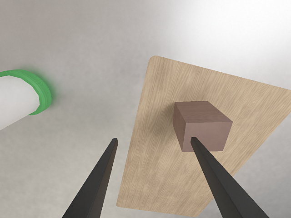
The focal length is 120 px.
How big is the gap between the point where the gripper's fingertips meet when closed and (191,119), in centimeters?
7.4

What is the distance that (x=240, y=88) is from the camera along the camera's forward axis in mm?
230

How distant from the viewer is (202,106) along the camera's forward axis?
0.218 m

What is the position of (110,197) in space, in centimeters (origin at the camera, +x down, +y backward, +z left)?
(30.8, -40.8, 12.3)

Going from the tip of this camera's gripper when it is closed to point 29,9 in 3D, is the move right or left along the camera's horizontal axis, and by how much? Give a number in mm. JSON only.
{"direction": "left", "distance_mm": 191}

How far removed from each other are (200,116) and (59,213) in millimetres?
654

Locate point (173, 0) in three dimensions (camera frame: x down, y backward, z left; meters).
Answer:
(-0.162, -0.173, -0.041)

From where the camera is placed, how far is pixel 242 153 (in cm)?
30.7

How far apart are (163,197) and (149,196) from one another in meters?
0.049

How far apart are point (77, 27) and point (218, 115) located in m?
0.271

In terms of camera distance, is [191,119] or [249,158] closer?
[191,119]

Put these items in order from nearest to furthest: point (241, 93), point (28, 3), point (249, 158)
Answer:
point (28, 3) → point (241, 93) → point (249, 158)

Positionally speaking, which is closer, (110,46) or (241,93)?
(110,46)

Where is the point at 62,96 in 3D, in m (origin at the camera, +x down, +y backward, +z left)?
(-0.027, -0.243, 0.173)

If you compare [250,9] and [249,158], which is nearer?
[250,9]

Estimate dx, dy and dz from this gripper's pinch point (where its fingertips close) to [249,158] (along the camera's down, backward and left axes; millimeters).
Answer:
(95, -172, -272)

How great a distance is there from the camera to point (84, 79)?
0.746 ft

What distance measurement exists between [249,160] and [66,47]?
0.502m

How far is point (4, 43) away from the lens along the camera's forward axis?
0.201 metres

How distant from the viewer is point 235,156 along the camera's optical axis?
314mm

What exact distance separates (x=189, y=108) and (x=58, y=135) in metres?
0.313

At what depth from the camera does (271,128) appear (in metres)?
0.271

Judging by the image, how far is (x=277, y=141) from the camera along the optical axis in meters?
0.289

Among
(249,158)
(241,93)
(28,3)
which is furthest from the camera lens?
(249,158)

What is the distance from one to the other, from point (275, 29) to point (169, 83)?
185 mm

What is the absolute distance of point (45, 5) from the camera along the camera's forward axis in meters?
0.177

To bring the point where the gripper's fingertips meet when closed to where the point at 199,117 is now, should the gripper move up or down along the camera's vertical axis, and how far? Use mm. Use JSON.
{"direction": "up", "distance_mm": 25}
